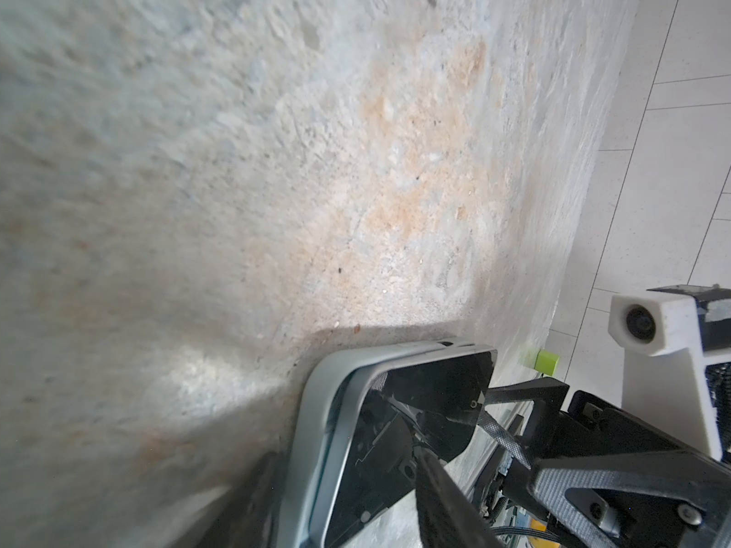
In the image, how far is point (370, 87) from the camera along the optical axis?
0.094 meters

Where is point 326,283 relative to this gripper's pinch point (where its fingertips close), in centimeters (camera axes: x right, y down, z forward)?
(-0.7, -5.3, 0.5)

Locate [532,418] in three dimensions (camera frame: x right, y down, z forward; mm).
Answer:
(125, 102, 230)

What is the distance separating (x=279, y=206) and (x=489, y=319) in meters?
0.224

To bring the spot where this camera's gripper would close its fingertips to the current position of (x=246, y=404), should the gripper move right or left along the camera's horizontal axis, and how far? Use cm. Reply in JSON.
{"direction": "left", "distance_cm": 2.7}

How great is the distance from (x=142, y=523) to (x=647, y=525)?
21.3 centimetres

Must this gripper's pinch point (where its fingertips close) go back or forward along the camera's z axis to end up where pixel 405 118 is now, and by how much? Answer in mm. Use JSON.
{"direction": "forward", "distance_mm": 19}

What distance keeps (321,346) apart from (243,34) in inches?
3.04

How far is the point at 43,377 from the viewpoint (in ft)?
0.154

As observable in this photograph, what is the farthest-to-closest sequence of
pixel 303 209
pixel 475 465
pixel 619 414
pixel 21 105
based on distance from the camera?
pixel 475 465, pixel 619 414, pixel 303 209, pixel 21 105

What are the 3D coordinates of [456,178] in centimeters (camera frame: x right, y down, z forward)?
(4.3, -4.2, 15.2)

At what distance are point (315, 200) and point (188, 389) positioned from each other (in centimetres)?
5.4

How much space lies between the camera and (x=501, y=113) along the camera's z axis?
178 mm

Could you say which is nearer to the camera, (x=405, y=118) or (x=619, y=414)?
(x=405, y=118)

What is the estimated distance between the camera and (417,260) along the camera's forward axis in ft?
0.452

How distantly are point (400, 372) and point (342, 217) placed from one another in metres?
0.061

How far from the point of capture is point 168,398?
0.064m

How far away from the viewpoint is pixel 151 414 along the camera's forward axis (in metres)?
0.061

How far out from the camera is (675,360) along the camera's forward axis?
0.177 m

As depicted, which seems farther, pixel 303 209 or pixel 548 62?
pixel 548 62

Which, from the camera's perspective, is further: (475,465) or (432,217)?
(475,465)

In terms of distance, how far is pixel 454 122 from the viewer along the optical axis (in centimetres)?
13.8

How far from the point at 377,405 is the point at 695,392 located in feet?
0.598

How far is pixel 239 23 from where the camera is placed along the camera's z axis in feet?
0.203

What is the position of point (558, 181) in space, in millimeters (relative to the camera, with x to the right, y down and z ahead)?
(209, -92, 349)

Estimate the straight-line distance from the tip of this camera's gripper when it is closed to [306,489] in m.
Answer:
0.014

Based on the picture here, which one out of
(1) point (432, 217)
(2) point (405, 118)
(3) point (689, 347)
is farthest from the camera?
(3) point (689, 347)
